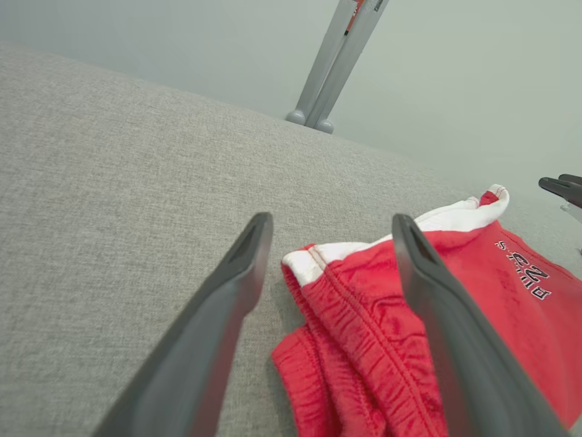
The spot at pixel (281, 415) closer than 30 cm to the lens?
yes
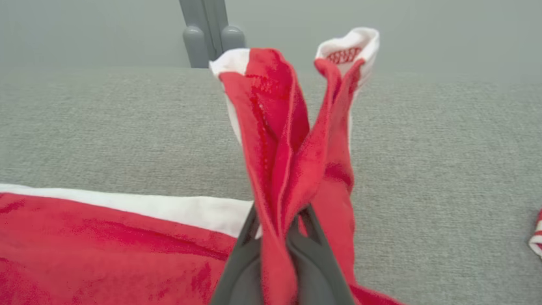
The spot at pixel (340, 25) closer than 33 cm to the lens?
no
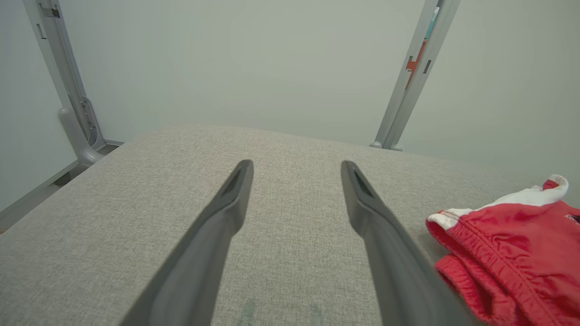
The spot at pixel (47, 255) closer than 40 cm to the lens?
yes
